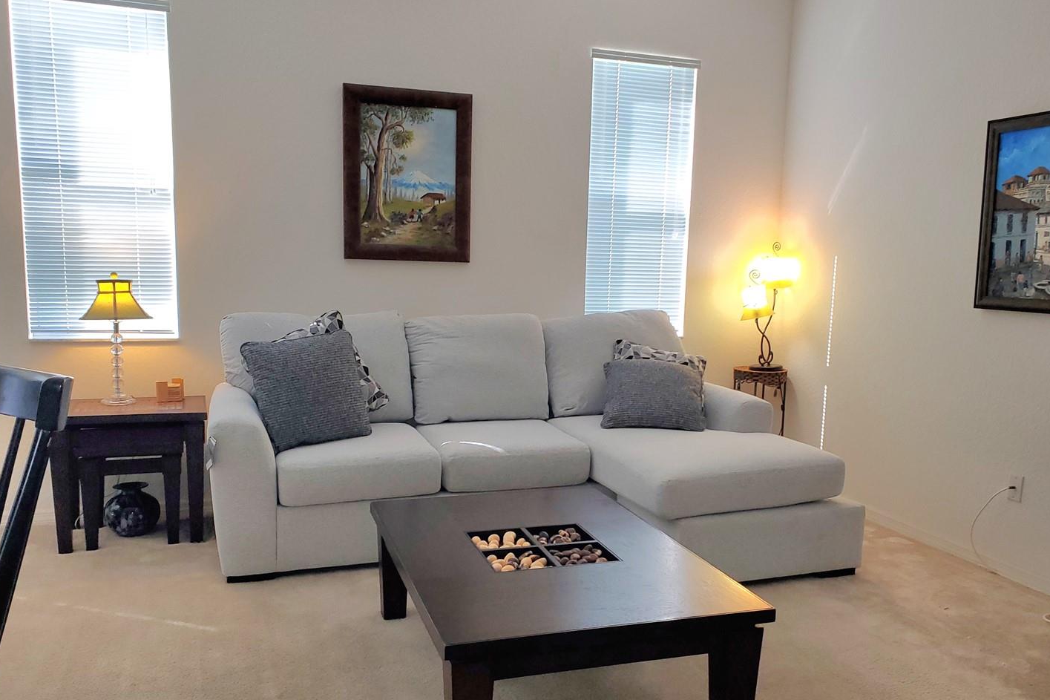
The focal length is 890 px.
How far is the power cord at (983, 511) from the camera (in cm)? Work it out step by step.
Endpoints: (1008, 484), (982, 567)
Physical size: about 36.7 cm
Apparent size = sqrt((1008 - 982)^2 + (567 - 484)^2) = 87 px
Depth = focal length * physical size / apparent size = 890 * 36.7 / 87 = 375.4 cm
